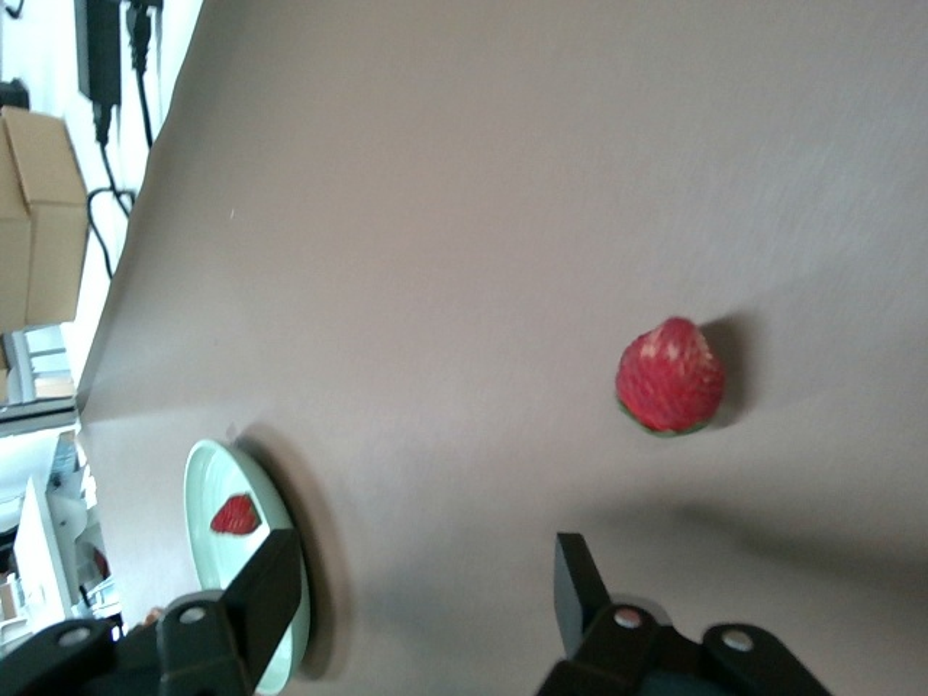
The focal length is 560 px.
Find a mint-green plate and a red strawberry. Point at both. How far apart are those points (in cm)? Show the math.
Mint-green plate: pixel (221, 471), depth ≈ 46.0 cm
Red strawberry: pixel (672, 377), depth ≈ 16.0 cm
Difference in the image plane ≈ 27.8 cm
Depth difference = 46.0 - 16.0 = 30.0 cm
Straight-line distance = √(difference in the image plane² + depth difference²) = √(27.8² + 30.0²) = 40.9 cm
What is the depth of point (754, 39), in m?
0.151
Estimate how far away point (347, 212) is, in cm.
30.1
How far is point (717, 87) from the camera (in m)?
0.159
